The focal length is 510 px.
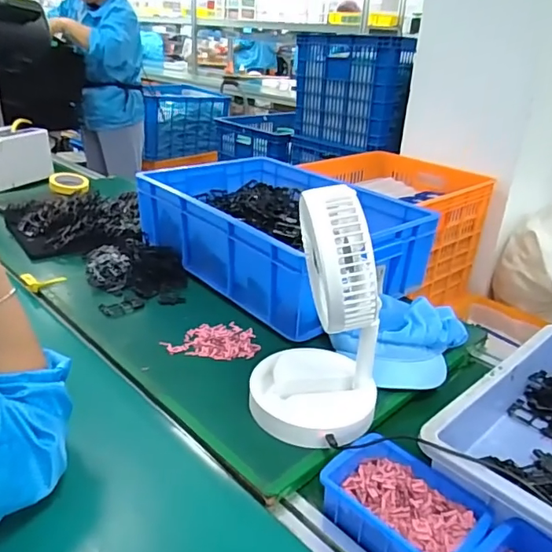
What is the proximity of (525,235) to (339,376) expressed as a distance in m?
1.072

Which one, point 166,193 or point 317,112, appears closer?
point 166,193

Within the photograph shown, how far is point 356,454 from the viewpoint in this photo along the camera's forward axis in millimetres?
541

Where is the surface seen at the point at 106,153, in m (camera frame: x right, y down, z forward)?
(-0.775, -0.559, 2.311)

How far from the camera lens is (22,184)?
1419 millimetres

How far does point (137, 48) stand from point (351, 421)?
6.307 ft

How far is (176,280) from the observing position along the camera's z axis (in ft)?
3.060

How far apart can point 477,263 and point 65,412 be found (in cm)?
141.2

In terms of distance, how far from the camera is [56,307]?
0.833 meters

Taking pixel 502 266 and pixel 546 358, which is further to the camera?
pixel 502 266

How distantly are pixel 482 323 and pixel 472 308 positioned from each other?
58 millimetres

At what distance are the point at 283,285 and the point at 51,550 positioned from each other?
1.412ft

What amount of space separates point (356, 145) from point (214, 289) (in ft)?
3.569

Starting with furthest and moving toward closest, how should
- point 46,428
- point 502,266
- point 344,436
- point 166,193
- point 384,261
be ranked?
point 502,266, point 166,193, point 384,261, point 344,436, point 46,428

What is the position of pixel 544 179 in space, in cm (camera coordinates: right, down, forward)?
(91.6, -32.9, 172.3)

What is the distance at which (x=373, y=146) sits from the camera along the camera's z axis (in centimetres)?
174.5

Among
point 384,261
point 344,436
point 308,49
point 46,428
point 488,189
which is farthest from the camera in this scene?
point 308,49

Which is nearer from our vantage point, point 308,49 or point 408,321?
point 408,321

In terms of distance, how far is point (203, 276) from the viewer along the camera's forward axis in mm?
926

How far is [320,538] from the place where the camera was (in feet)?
1.662

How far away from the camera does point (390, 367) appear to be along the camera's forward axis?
697 millimetres

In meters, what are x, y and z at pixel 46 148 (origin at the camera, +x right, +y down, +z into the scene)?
(-0.658, -0.366, 1.446)

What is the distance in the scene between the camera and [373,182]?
5.521 ft
